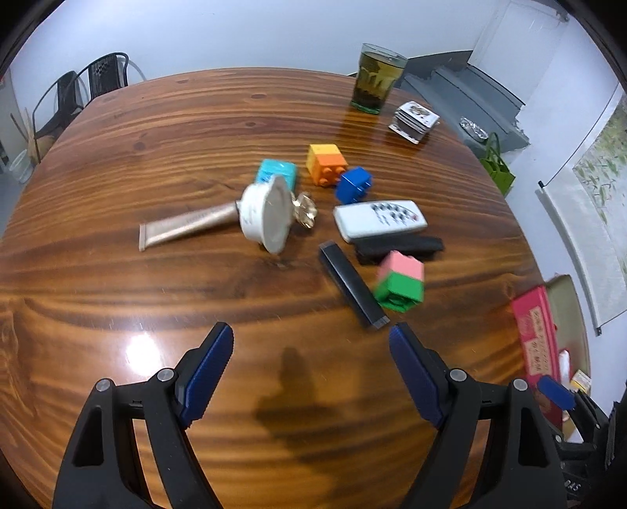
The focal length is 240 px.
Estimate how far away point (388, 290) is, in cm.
18.0
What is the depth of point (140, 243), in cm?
19.0
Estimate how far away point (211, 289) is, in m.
0.187
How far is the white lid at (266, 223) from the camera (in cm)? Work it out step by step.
Real size: about 5.5 cm
Opposite edges: (264, 182), (269, 252)
Apparent size = sqrt((269 - 264)^2 + (252 - 182)^2) = 70 px
Distance = focal length * real size / apparent size = 240 * 5.5 / 70 = 18.9 cm
